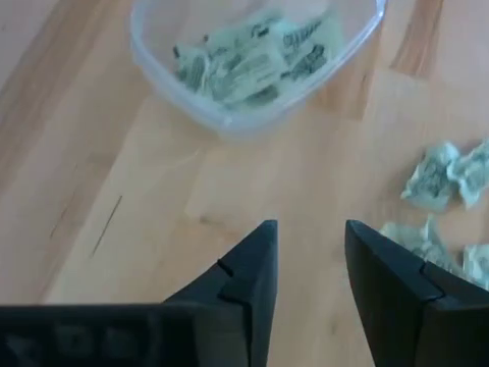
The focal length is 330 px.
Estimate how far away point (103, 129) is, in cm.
19.1
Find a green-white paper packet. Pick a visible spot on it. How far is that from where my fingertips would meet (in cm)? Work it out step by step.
Where the fingertips would meet: pixel (318, 239), depth ≈ 10.9 cm
Green-white paper packet: pixel (428, 192), depth ≈ 20.1 cm
Ahead = object depth - fingertip depth = 20.1 - 10.9 = 9.2 cm
Right of the fingertips ≈ 7.6 cm
Down from the fingertips ≈ -1.3 cm
Distance = sqrt(ahead^2 + right^2 + down^2) = sqrt(9.2^2 + 7.6^2 + (-1.3)^2) = 12.0 cm
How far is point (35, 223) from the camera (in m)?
0.17
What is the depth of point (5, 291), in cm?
15.9
